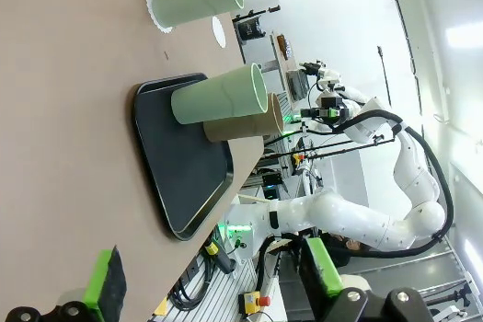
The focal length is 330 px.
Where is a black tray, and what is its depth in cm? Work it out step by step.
Position in the image: (189, 168)
Edges: (162, 80), (206, 216)
Span in pixels = √((206 − 162)² + (216 − 80)²) = 143 px
True span ≈ 26.2 cm
Depth = focal length × true span / span in pixels = 330 × 26.2 / 143 = 60.5 cm
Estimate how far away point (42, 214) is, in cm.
29.6
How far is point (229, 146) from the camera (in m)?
0.793
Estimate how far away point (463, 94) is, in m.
2.916
